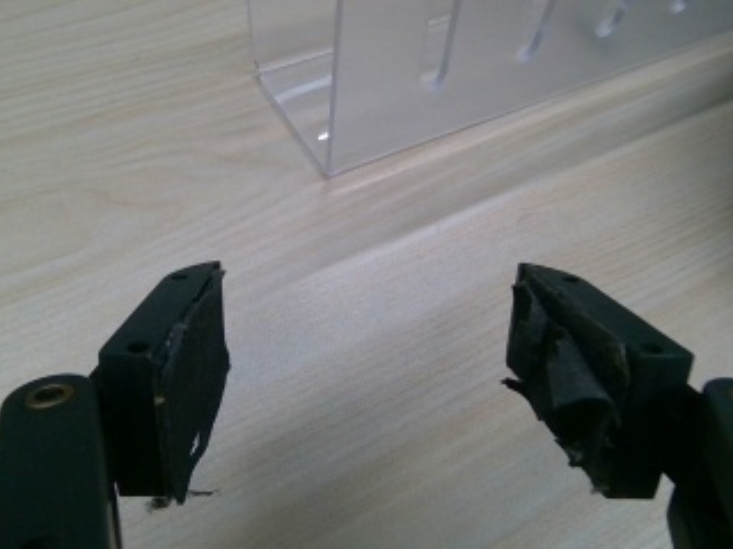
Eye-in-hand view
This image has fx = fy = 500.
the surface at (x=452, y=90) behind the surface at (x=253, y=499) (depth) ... 51 mm
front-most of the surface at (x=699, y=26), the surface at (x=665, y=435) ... The surface at (x=665, y=435)
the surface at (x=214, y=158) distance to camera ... 182 mm
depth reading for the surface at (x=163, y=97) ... 197 mm
